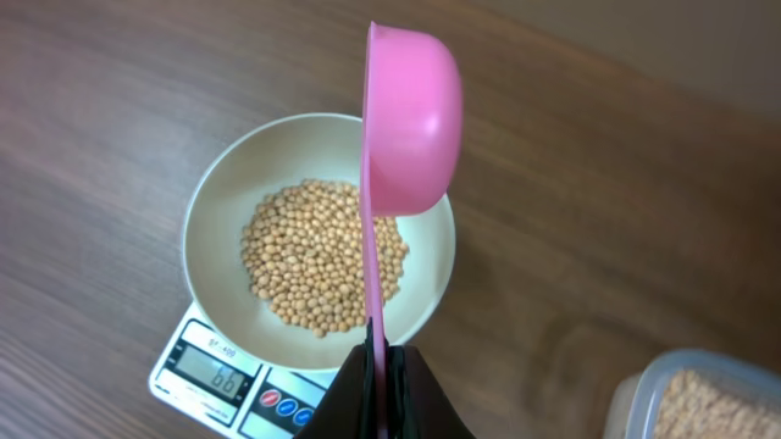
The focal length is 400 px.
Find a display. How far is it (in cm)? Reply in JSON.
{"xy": [208, 370], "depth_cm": 29.3}
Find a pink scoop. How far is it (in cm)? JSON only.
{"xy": [413, 107], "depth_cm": 10.3}
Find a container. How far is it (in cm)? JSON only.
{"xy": [738, 378], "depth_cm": 25.8}
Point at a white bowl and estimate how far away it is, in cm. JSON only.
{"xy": [302, 146], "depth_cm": 29.3}
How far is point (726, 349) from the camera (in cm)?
33.3
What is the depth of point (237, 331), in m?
0.239
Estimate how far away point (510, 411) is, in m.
0.310
